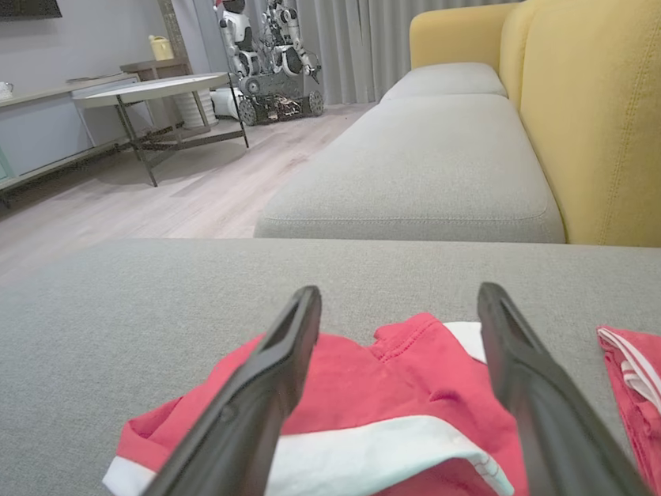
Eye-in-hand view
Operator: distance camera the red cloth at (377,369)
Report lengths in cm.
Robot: Approximately 24.8 cm.
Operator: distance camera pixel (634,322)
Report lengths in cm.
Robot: Approximately 28.9 cm.
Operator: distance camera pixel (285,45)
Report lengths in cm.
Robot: Approximately 334.6 cm.
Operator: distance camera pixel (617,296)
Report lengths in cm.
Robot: Approximately 32.1 cm.
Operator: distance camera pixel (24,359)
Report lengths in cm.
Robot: Approximately 41.1 cm.
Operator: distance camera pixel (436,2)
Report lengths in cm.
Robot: Approximately 318.1 cm.
